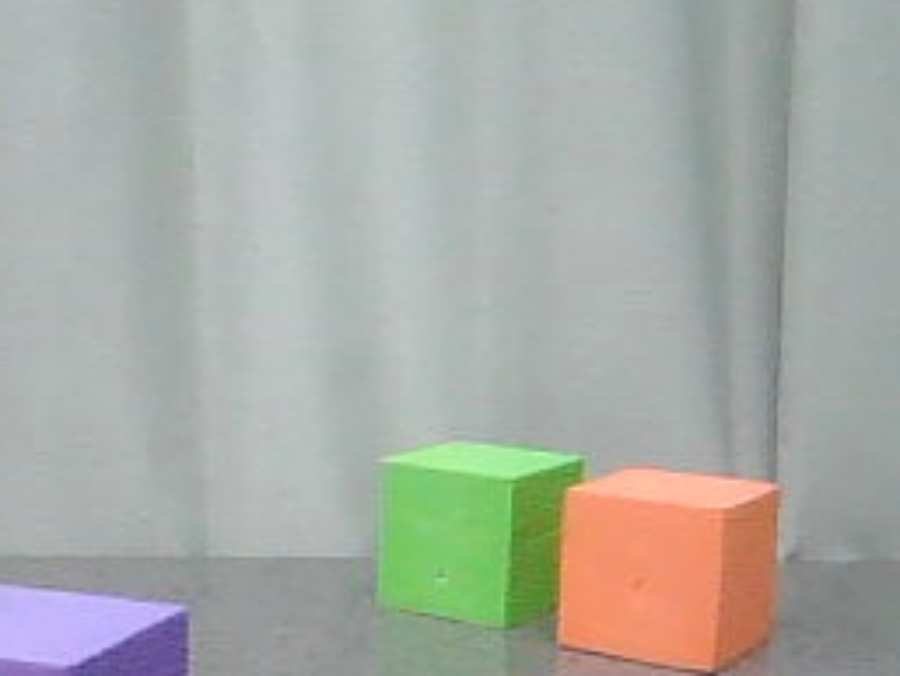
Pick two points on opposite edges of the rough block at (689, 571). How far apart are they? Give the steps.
Actual size ≈ 7.9 cm
Opposite edges: (565, 561), (774, 578)
Size in the image = √((774 − 565)² + (578 − 561)²) = 210 px
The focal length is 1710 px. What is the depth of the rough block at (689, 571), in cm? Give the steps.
Distance from the camera = focal length × actual size / size in the image = 1710 × 7.9 / 210 = 64.3 cm
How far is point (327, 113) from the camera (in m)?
0.74
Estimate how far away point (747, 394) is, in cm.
77.7
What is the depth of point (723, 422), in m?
0.78
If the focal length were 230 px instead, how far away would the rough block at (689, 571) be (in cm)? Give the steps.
Distance from the camera = focal length × actual size / size in the image = 230 × 7.9 / 210 = 8.7 cm
